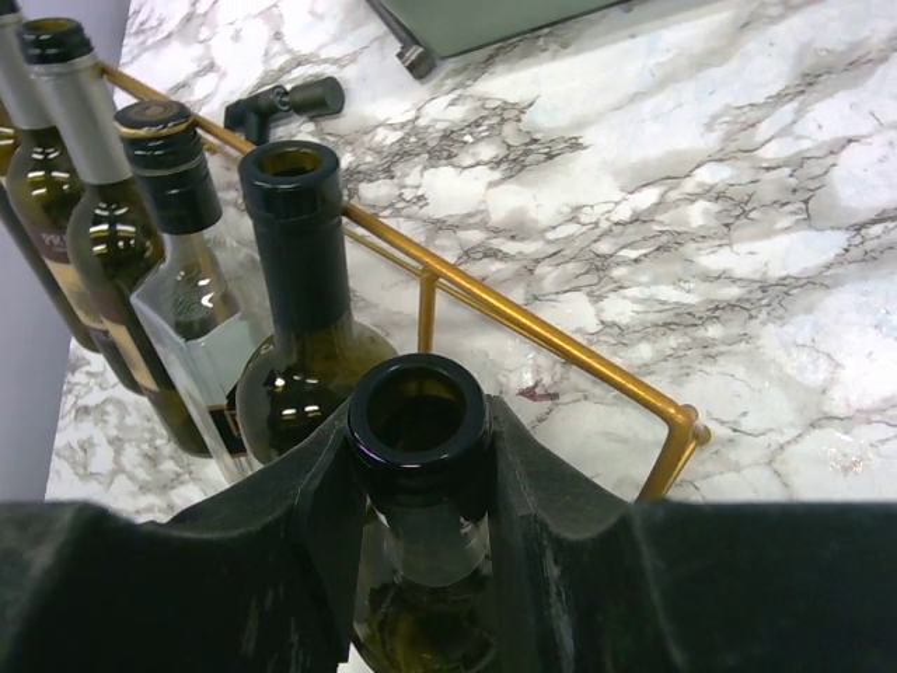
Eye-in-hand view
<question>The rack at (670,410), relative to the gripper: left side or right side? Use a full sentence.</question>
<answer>To center on the rack at (670,410), the arm must translate right.</answer>
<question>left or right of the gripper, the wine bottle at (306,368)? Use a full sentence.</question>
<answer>In this image, the wine bottle at (306,368) sits on the gripper's left.</answer>
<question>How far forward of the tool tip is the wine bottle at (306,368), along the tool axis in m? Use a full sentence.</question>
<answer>In the gripper's forward direction, the gap from the tips to the wine bottle at (306,368) measures 0.044 metres.</answer>
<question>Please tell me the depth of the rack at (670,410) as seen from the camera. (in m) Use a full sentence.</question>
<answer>The camera's distance to the rack at (670,410) comes out to 0.116 metres.</answer>
